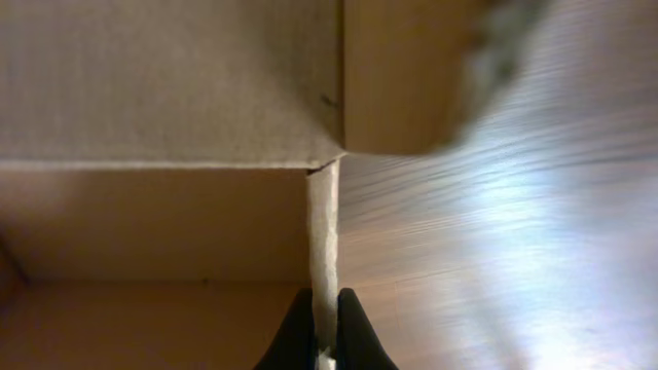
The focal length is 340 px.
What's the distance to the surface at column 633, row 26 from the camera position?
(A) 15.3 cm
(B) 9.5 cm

A

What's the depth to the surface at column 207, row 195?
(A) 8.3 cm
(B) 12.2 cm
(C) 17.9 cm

C

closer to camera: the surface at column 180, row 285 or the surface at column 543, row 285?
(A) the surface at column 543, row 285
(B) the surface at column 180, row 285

B

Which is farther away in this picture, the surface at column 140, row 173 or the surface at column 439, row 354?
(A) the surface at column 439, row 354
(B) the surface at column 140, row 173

A

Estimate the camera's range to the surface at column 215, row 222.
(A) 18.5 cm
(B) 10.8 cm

A

